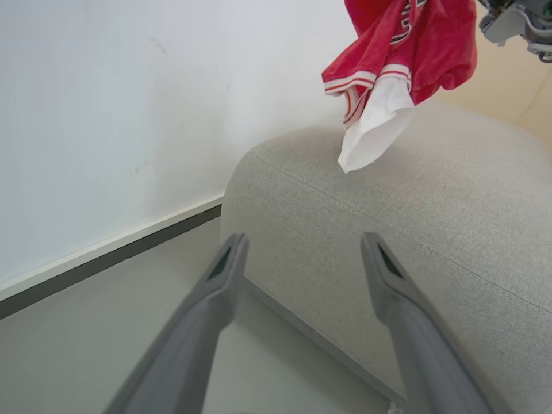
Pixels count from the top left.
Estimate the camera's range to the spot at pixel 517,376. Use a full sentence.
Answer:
Relative to the camera, the spot at pixel 517,376 sits at a depth of 28.0 cm.
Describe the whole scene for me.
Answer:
A two-fingered gripper points toward a rounded, light grey upholstered piece of furniture beside a pale wall. Red and white fabric hangs into view at the top, next to part of a grey mechanical-looking object. The floor is plain grey, with a dark strip where it meets the wall.
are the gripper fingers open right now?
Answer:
Yes, they're spread apart.
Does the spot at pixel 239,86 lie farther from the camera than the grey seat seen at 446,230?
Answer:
yes
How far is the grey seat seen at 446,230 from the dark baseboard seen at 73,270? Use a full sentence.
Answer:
A straight line from the grey seat seen at 446,230 to the dark baseboard seen at 73,270 would be 66.7 cm long.
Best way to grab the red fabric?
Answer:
Pinch a loose fold between the fingertips and lift slowly so it doesn't slip or snag.
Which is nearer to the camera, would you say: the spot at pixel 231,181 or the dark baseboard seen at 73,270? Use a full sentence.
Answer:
Looking at the spot at pixel 231,181 and the dark baseboard seen at 73,270, what sits nearer the lens is the spot at pixel 231,181.
